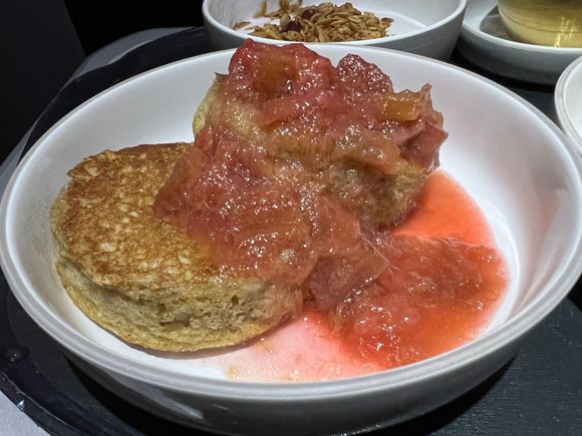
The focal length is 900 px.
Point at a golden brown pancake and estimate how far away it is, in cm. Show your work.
Pixel: (152, 262)
Opposite edges: (67, 185), (242, 342)
Size in the image = sqrt((242 - 67)**2 + (342 - 185)**2) = 235 px
True size ~ 7.0 cm
Depth = focal length * true size / size in the image = 900 * 7.0 / 235 = 26.8 cm
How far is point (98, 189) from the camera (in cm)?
29.1
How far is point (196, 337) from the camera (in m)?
0.266
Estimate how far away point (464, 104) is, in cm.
33.5
